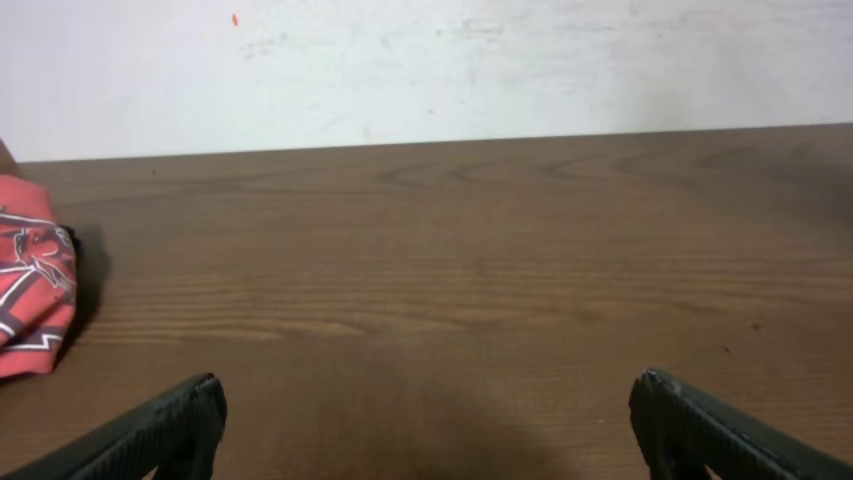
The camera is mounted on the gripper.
Say whether the arm needs to shift left or right to align with the red cloth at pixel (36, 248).
A. right
B. left
B
if the hand moves 6 inches straight ahead, does it still fall short of the red cloth
A. No
B. Yes
B
